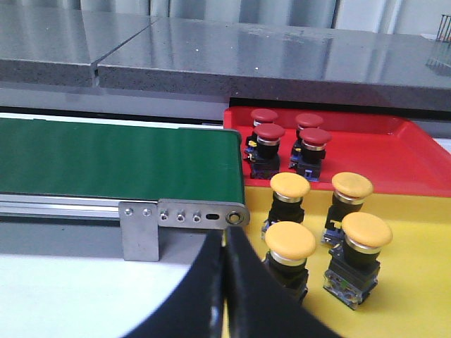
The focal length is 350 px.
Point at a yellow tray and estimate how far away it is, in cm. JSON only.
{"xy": [409, 303], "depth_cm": 30.6}
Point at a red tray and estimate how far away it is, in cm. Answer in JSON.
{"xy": [385, 148], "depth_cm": 57.1}
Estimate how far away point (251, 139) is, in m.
0.48
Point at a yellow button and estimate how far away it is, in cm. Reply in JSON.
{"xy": [290, 239], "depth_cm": 25.8}
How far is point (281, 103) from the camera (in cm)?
61.4
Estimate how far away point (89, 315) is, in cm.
28.1
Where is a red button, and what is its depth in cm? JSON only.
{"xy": [270, 132], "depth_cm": 42.1}
